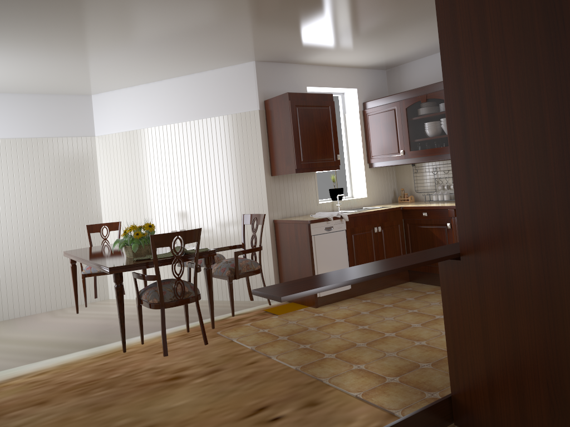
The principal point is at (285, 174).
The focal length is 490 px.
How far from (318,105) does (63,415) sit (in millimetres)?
3318

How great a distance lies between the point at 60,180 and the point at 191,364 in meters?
3.22

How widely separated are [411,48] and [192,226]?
299cm

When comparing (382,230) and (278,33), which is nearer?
(278,33)

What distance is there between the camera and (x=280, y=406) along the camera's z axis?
262 cm

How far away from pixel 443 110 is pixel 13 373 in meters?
4.29

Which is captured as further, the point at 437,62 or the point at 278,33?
the point at 437,62

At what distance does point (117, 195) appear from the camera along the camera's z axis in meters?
5.77

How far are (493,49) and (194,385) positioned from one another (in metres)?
2.50

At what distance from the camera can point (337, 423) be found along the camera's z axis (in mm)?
2379

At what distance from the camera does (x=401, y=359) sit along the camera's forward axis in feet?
10.2

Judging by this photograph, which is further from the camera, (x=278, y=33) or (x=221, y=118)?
(x=221, y=118)

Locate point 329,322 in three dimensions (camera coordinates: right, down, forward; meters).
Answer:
(0.37, 1.22, 4.03)

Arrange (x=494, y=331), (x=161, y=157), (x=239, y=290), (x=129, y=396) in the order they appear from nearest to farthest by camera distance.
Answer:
(x=494, y=331) → (x=129, y=396) → (x=239, y=290) → (x=161, y=157)

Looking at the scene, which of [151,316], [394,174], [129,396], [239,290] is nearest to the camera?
[129,396]

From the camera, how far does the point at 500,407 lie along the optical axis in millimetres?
2047

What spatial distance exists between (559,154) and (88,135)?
5.28 m

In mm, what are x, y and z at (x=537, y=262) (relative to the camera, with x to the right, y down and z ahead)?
(962, 338, 1876)

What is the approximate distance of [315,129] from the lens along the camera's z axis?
4.81 m

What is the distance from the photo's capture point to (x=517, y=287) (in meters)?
1.95

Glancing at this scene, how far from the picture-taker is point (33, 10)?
10.5ft

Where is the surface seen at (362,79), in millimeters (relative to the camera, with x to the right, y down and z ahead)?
(922, -1128, 5841)

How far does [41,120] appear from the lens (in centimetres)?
559
